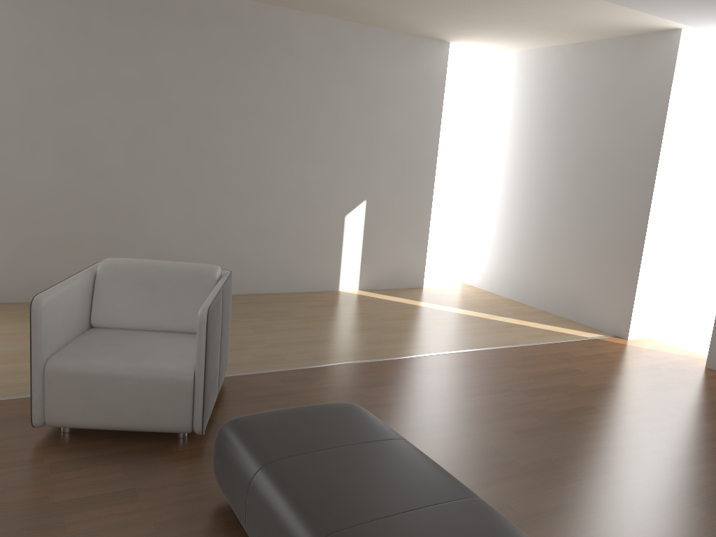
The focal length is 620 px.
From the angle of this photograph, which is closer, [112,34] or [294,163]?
[112,34]

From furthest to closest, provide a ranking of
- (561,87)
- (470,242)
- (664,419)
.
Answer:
(470,242) > (561,87) > (664,419)

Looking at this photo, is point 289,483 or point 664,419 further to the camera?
point 664,419

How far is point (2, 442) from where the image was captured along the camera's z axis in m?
2.73

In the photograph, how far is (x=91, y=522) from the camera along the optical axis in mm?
2233

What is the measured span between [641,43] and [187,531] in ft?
16.8

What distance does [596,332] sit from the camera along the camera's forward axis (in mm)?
5572

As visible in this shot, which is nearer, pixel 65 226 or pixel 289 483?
pixel 289 483

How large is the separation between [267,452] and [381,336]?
8.98 ft

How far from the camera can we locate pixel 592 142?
5.70 m

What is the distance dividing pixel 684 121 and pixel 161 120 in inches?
172

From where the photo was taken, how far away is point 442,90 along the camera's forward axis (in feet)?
21.2

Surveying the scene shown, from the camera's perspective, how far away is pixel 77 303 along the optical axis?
3084mm

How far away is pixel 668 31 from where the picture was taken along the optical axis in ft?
16.5

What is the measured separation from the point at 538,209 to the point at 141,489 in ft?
16.1

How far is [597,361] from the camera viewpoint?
4698 mm

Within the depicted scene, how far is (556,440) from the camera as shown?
327 centimetres

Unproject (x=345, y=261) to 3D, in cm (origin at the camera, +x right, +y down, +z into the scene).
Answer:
(-12, -7, 629)

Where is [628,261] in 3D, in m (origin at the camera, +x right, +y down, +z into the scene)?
(2.35, -0.06, 5.40)

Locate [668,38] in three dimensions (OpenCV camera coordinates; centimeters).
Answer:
(253, -187, 504)

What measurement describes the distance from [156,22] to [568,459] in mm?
4392

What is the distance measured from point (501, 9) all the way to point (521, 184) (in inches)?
82.2

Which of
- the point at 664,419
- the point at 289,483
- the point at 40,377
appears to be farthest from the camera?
the point at 664,419
